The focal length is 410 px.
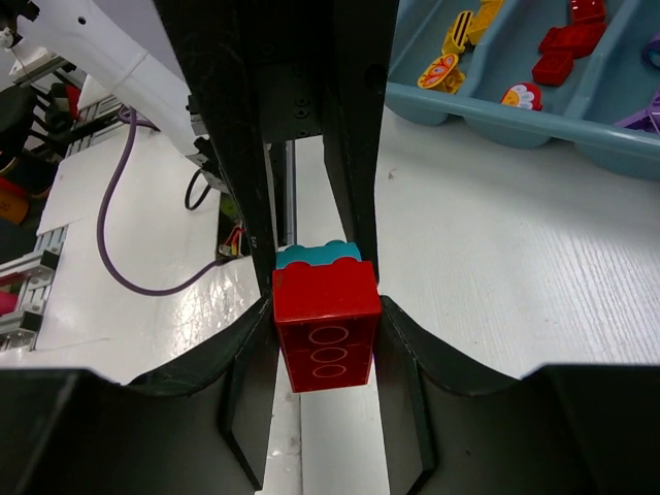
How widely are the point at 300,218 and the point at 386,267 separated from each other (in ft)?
0.487

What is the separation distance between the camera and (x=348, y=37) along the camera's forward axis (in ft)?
0.399

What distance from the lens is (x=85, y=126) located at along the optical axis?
3.043 feet

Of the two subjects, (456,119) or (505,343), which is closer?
(505,343)

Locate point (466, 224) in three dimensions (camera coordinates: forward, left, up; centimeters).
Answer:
(45.4, -15.7, 2.4)

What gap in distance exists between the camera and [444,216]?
0.469m

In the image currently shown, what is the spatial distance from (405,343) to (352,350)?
0.047 m

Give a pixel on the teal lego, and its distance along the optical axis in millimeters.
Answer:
(318, 253), 146 millimeters

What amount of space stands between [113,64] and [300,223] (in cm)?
27.8

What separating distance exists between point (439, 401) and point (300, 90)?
0.445 ft

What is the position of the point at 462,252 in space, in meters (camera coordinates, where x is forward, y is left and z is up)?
(0.442, -0.148, -0.007)

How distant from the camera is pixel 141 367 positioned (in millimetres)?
556

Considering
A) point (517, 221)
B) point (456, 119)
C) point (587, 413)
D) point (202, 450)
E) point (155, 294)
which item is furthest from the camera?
point (155, 294)

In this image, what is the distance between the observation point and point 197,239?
62.3 cm

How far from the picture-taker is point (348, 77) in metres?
0.129

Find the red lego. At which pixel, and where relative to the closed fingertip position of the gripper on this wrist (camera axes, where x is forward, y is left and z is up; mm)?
(325, 325), offset (-28, 0, -3)

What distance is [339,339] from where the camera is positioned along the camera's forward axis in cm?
13.1

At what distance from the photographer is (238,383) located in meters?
0.085

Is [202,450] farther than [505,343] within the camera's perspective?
No
